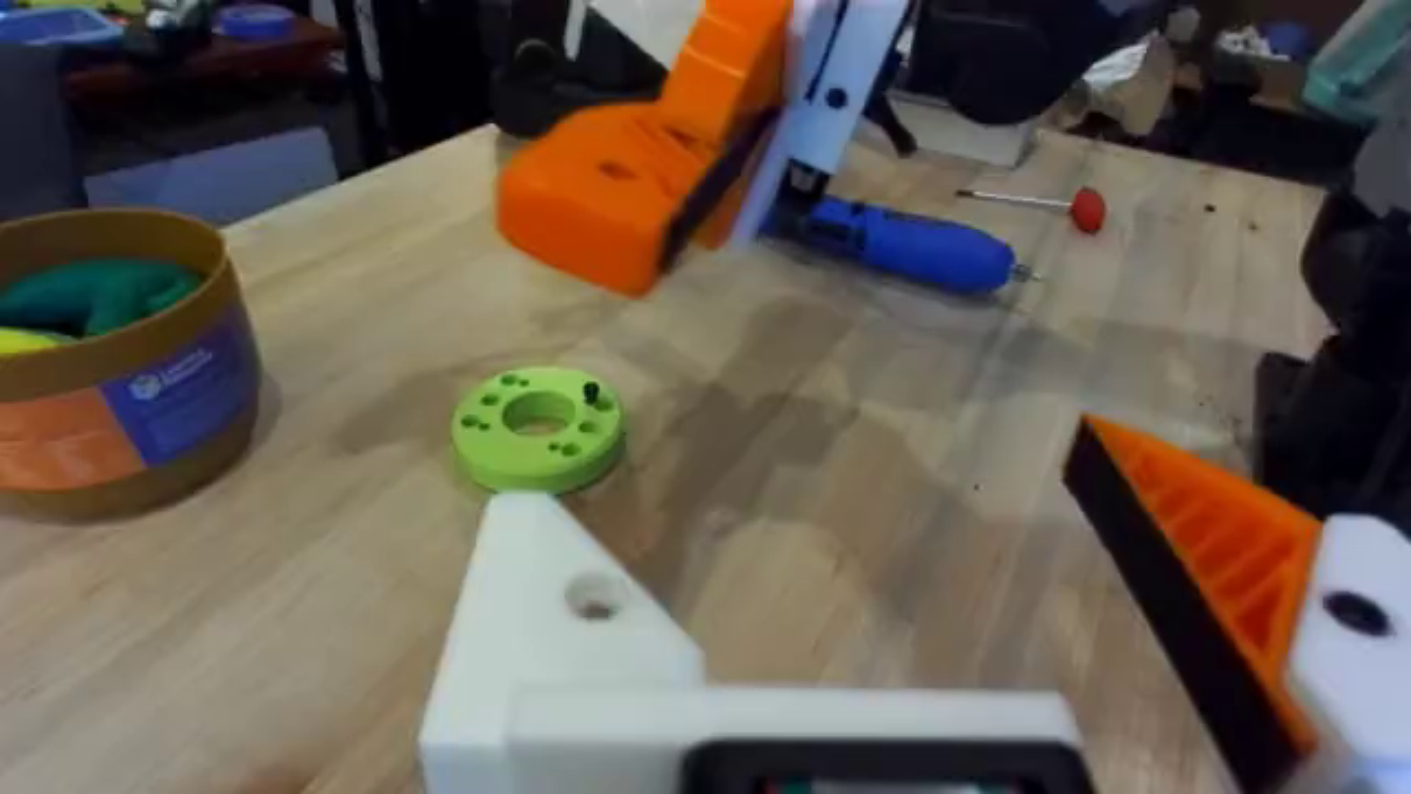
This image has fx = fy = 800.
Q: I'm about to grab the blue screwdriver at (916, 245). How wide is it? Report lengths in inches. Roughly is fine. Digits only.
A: 2
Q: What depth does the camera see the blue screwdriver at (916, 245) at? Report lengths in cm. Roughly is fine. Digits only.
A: 57
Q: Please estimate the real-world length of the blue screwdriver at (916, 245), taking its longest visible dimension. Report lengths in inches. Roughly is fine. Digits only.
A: 6
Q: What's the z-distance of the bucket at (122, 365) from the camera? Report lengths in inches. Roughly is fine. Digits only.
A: 13
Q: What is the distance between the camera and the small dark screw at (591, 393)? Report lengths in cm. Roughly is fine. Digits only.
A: 42
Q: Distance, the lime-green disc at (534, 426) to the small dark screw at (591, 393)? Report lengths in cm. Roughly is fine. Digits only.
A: 4
